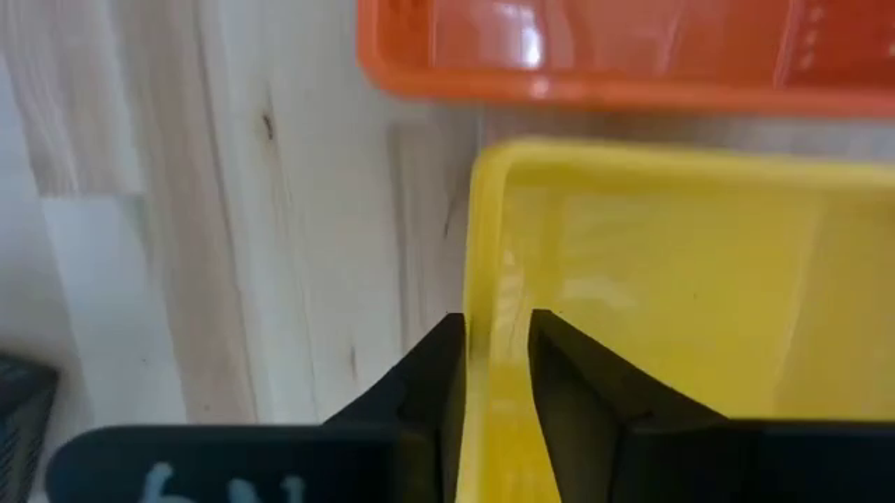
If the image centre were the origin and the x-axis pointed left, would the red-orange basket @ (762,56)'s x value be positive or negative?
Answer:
negative
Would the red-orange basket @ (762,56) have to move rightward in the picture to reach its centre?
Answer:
no
